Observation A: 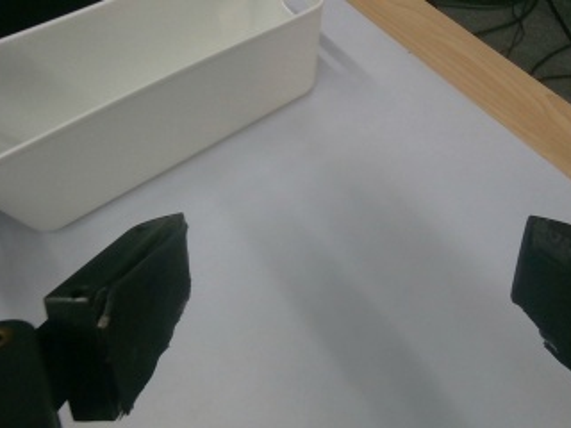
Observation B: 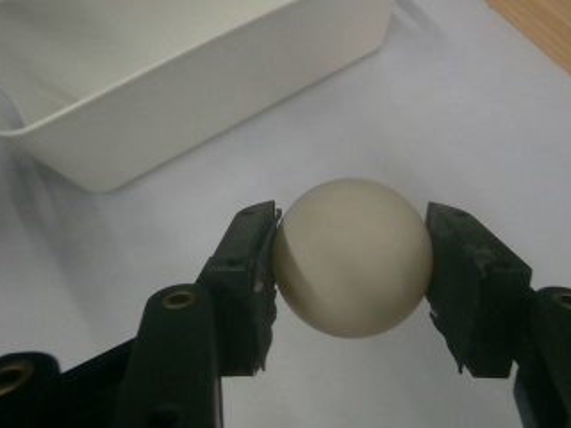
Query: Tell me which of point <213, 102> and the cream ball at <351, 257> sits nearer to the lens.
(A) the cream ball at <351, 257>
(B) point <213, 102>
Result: A
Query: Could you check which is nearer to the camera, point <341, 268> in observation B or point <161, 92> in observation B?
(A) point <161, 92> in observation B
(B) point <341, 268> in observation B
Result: B
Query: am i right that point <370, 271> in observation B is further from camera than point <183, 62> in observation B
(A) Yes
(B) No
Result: B
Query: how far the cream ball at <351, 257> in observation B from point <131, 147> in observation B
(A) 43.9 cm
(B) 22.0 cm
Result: B
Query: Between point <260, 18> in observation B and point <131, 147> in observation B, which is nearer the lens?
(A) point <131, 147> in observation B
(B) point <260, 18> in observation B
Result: B
